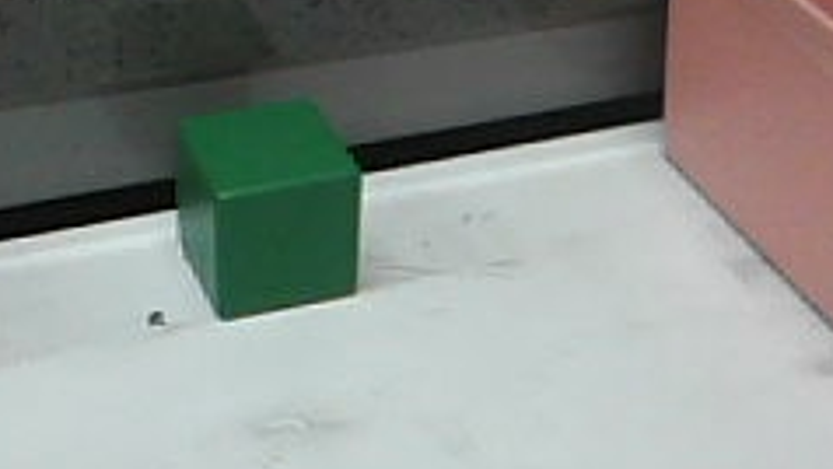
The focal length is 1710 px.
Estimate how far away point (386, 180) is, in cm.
62.8
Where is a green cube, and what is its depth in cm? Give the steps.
Position in the image: (267, 176)
Edges: (254, 110), (287, 307)
Apparent size = √((287 - 254)² + (307 - 110)²) = 200 px
Real size ≈ 6.5 cm
Depth = focal length · real size / apparent size = 1710 · 6.5 / 200 = 55.6 cm
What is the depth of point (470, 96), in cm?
63.4
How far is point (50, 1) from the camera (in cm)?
54.0
